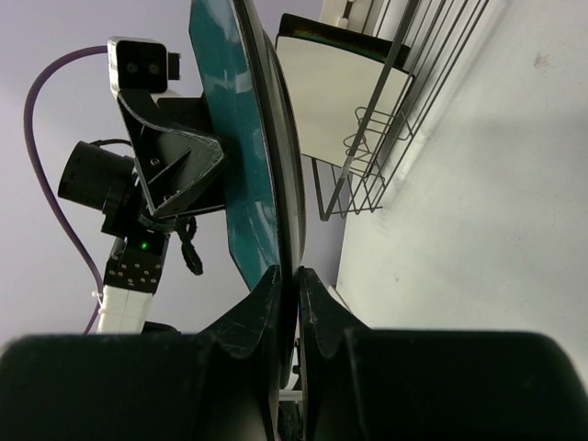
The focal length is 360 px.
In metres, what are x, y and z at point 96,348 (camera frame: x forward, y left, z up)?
(0.033, 0.018, -0.012)

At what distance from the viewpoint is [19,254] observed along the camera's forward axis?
2.481ft

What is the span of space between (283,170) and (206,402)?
0.09 metres

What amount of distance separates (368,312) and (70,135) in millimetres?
690

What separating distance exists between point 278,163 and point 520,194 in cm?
33.4

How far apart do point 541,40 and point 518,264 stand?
0.707 ft

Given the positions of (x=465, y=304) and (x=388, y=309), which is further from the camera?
(x=388, y=309)

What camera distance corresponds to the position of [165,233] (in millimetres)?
368

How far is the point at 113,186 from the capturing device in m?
0.32

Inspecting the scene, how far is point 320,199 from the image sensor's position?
0.69 meters

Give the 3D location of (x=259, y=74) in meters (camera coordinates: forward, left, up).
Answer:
(0.104, 0.009, 0.042)

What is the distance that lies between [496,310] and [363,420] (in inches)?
16.05

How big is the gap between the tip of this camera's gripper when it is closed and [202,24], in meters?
0.14

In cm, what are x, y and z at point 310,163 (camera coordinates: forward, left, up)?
(83.9, -4.7, 13.0)

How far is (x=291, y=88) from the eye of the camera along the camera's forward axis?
0.58 meters

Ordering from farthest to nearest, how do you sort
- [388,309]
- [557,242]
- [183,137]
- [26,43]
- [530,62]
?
[26,43], [388,309], [530,62], [557,242], [183,137]

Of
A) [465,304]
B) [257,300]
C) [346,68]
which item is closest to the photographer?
[257,300]

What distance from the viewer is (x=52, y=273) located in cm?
77.9

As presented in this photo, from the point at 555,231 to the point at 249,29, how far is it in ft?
1.07

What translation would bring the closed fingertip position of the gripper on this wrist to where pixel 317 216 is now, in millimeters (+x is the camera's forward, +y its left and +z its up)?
(730, -65, 27)

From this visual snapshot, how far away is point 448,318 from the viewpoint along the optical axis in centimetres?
44.6

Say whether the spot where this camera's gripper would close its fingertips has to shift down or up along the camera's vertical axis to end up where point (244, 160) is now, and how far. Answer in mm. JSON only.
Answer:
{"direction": "up", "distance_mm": 50}

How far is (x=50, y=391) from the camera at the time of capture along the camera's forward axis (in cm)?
3.0

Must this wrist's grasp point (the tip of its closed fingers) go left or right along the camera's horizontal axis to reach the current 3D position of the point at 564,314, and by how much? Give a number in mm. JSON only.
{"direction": "right", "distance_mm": 227}

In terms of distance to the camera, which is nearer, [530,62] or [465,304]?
[530,62]

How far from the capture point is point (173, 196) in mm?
241
